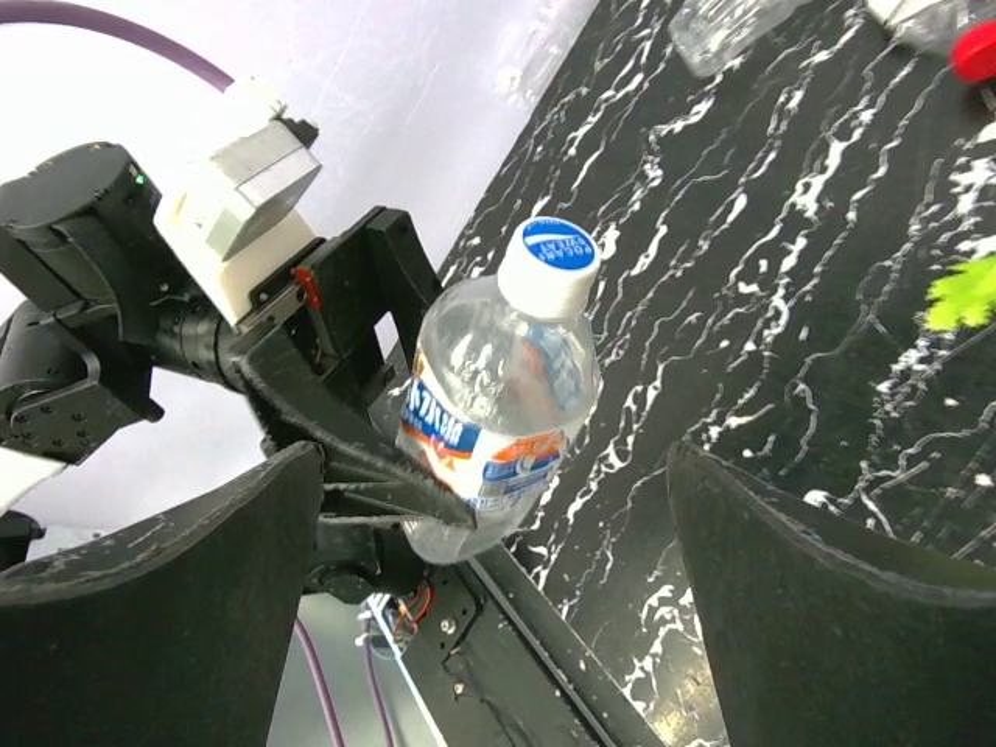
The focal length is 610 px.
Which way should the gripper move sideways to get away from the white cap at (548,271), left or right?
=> left
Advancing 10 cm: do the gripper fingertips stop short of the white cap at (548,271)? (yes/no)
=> no
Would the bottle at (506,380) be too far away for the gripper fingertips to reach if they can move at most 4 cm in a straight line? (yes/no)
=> yes
